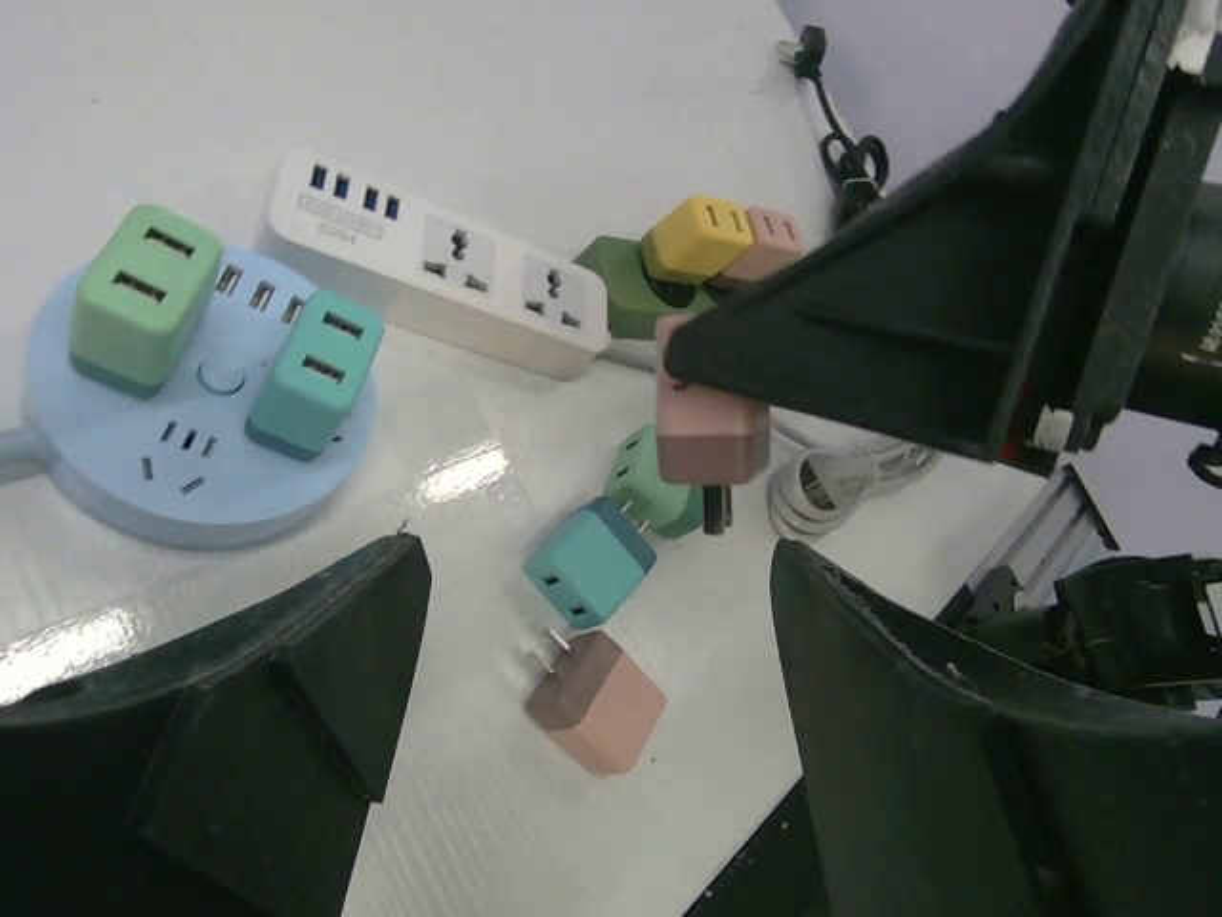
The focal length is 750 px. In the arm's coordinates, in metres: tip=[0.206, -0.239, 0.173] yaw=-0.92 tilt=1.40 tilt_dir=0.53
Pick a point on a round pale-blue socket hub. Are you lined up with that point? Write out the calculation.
Round pale-blue socket hub: at (115, 488)
Going straight down, the gripper lands at: (347, 674)
Gap right in the picture ≈ -0.087 m
Gap up in the picture ≈ 0.040 m
Picture right, in the arm's axes = (cos(yaw), sin(yaw)) = (cos(-0.92), sin(-0.92)) = (0.606, -0.796)
Picture up, in the arm's axes = (-sin(yaw), cos(yaw)) = (0.796, 0.606)
Move = gap right × picture right + gap up × picture up = -0.087 × (0.606, -0.796) + 0.040 × (0.796, 0.606) = (-0.021, 0.093) m
Goal = tip + move = (0.206, -0.239) + (-0.021, 0.093) = (0.185, -0.146) m
Distance to move = √((-0.021)² + 0.093²) = 0.095 m
Lined up (within 0.02 m)? 0.095 ≥ 0.02, so no
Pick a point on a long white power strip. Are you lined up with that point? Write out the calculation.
Long white power strip: at (440, 270)
Going straight down, the gripper lands at: (347, 674)
Gap right in the picture ≈ 0.001 m
Gap up in the picture ≈ 0.170 m
Picture right, in the arm's axes = (cos(yaw), sin(yaw)) = (cos(-0.92), sin(-0.92)) = (0.606, -0.796)
Picture up, in the arm's axes = (-sin(yaw), cos(yaw)) = (0.796, 0.606)
Move = gap right × picture right + gap up × picture up = 0.001 × (0.606, -0.796) + 0.170 × (0.796, 0.606) = (0.136, 0.102) m
Goal = tip + move = (0.206, -0.239) + (0.136, 0.102) = (0.342, -0.137) m
Distance to move = √(0.136² + 0.102²) = 0.170 m
Lined up (within 0.02 m)? 0.170 ≥ 0.02, so no
